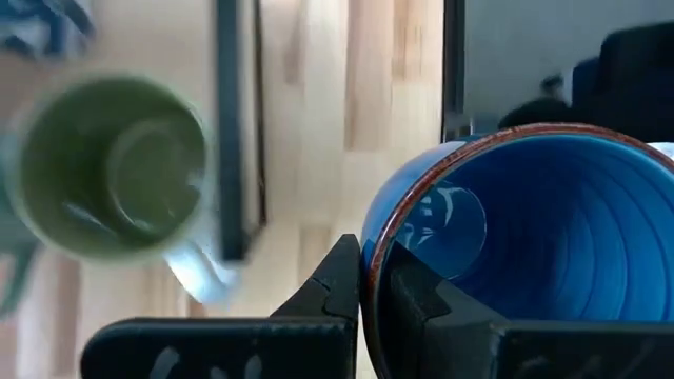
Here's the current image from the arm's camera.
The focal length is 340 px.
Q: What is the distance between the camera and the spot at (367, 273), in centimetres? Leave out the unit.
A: 8.2
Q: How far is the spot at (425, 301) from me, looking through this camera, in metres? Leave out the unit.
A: 0.064
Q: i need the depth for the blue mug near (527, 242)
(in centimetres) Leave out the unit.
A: 13.7
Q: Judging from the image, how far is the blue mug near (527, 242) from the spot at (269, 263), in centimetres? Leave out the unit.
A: 21.5
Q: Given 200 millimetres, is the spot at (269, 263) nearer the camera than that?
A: no
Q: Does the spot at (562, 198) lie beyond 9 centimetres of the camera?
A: yes
